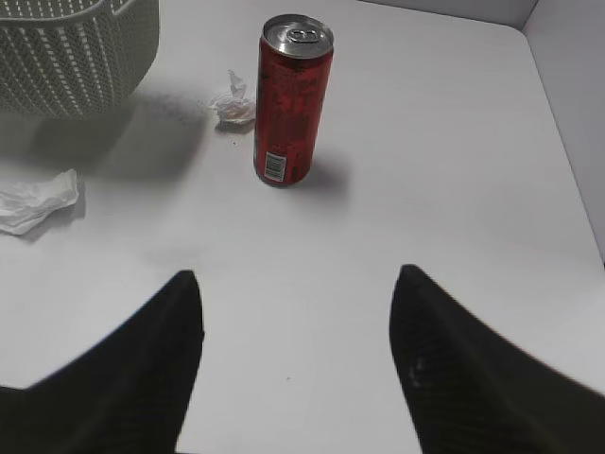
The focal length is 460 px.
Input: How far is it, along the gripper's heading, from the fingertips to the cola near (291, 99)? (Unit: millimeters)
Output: For the fingertips to be even with the cola near (291, 99), the arm must advance 262 millimeters.
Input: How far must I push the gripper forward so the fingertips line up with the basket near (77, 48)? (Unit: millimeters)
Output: Moving straight along its axis, the tool tip reaches the level of the basket near (77, 48) after 250 millimeters.
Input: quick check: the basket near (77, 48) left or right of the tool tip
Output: Aligning the TCP with the basket near (77, 48) requires a shift to the left.
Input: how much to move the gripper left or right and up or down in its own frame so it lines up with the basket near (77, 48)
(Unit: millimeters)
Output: To line the gripper up with the basket near (77, 48) in its own frame, it should move 151 millimeters left and 40 millimeters up.
